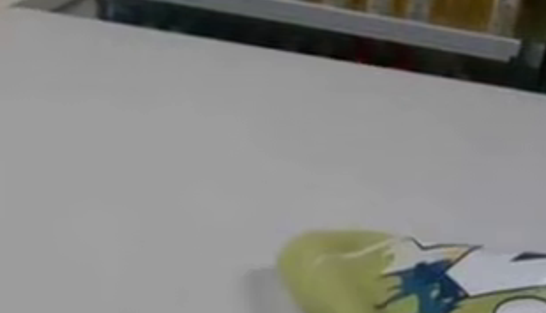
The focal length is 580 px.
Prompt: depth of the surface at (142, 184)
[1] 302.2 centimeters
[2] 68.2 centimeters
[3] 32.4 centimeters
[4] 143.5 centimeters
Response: [3] 32.4 centimeters

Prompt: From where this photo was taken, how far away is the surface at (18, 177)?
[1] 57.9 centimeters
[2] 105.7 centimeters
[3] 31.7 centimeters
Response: [3] 31.7 centimeters

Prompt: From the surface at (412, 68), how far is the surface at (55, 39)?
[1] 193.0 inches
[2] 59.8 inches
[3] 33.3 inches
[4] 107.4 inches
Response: [3] 33.3 inches

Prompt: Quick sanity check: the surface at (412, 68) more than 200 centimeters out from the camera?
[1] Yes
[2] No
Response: [2] No

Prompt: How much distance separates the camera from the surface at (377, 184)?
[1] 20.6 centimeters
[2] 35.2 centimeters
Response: [2] 35.2 centimeters

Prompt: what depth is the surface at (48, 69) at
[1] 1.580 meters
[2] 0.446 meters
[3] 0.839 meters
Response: [2] 0.446 meters

